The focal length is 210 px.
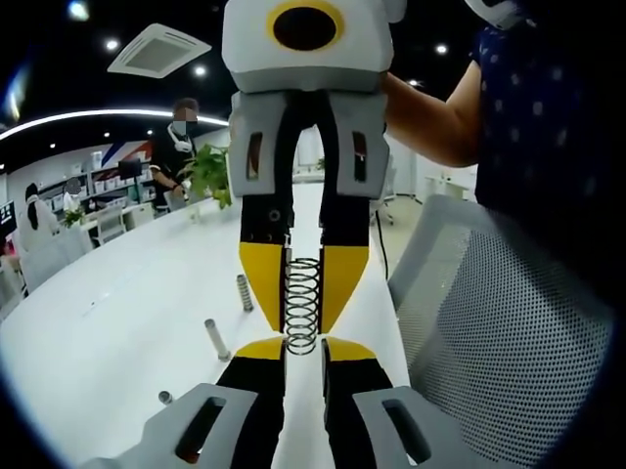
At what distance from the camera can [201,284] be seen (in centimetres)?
34.9

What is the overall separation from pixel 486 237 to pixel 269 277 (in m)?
0.23

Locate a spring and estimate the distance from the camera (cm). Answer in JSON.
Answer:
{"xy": [301, 298], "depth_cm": 9.9}

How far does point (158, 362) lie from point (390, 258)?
91.85 inches

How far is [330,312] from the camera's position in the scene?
9.4 cm

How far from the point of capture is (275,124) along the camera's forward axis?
0.09 metres

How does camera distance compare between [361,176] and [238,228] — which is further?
[238,228]

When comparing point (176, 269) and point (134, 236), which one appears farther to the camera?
point (134, 236)

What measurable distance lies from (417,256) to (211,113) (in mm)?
5224

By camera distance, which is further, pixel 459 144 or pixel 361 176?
pixel 459 144

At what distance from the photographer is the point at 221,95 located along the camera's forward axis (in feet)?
10.42

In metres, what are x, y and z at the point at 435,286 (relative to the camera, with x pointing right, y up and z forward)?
(0.168, -0.061, 0.236)

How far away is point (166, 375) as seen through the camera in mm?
157

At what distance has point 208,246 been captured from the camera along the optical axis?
532 mm

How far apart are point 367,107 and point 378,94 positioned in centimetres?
1.3

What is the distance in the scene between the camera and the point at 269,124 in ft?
0.30

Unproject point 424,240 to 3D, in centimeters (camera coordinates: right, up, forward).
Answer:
(17.2, 0.1, 28.0)

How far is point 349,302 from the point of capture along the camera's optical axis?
0.968ft
